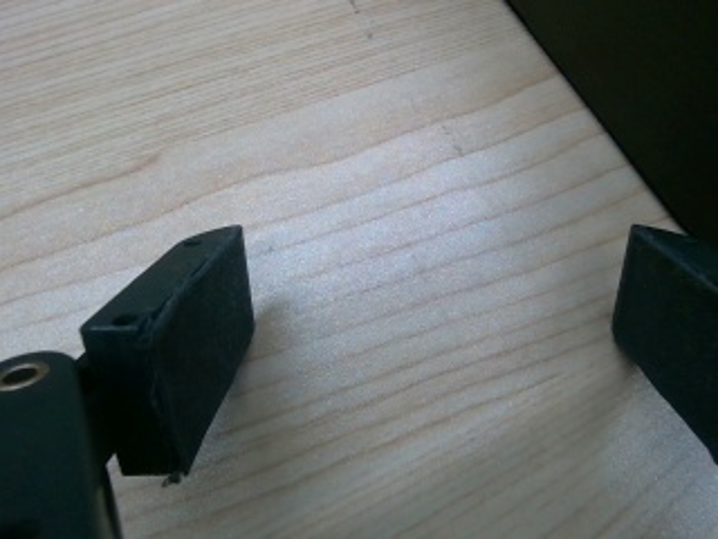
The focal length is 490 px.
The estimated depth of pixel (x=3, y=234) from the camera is 4.6 inches.
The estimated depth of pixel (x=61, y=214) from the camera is 4.7 inches.
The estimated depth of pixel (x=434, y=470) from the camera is 3.6 inches.
